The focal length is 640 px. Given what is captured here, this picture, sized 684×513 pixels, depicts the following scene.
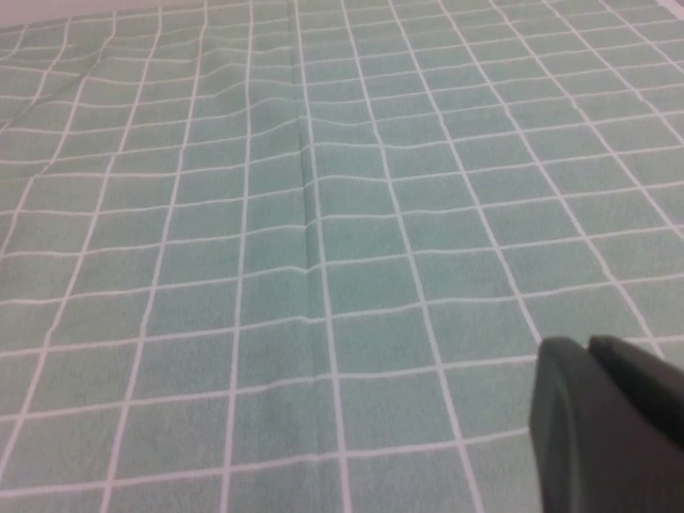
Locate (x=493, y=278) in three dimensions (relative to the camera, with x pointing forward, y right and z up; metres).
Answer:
(0.303, 0.075, -0.007)

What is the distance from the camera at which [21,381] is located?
283mm

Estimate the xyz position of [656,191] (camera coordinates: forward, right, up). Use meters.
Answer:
(0.343, 0.170, 0.038)

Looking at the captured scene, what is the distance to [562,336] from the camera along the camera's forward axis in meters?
0.273

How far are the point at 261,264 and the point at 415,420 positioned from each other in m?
0.120

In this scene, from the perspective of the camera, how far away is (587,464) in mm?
73

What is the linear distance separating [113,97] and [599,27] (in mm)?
378

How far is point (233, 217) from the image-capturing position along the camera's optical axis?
360 mm

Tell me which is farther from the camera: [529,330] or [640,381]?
[529,330]

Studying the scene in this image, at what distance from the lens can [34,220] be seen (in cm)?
37.7

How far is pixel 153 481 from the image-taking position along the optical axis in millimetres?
239

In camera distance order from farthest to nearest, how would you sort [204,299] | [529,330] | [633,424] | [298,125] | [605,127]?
[298,125]
[605,127]
[204,299]
[529,330]
[633,424]

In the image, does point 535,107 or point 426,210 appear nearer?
point 426,210

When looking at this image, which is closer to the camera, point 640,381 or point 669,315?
point 640,381

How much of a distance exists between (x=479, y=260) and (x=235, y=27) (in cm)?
38.1

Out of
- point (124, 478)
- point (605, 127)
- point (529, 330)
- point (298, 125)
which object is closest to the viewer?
point (124, 478)

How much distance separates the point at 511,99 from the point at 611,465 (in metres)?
0.392

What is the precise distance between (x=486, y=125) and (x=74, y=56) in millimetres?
377

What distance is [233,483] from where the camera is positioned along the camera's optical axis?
0.770 feet

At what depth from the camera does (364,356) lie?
0.898ft

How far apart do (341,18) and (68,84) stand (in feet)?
0.777

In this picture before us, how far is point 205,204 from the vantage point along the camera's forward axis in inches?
14.64

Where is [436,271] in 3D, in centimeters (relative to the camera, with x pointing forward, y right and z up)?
(31.0, 5.0, -0.4)
